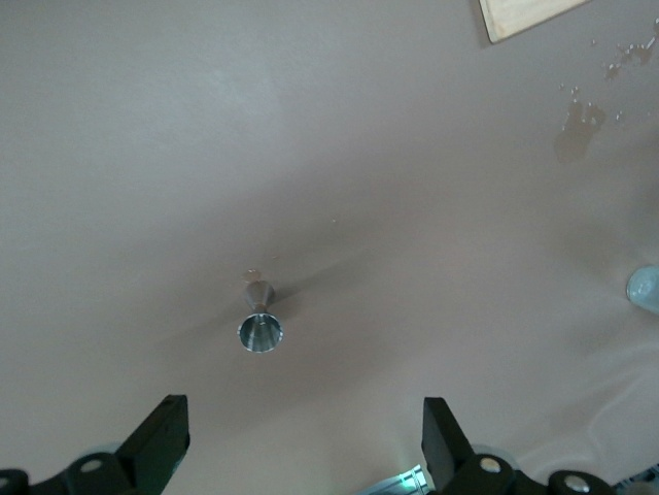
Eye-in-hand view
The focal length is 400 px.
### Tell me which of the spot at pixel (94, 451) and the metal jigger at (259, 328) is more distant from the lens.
spot at pixel (94, 451)

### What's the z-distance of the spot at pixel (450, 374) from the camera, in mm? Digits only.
650

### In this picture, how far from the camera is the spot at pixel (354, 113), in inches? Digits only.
19.7

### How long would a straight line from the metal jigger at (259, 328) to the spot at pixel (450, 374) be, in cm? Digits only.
35.6

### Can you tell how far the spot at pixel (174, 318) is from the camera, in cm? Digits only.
52.8

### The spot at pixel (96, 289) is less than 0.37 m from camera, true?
no

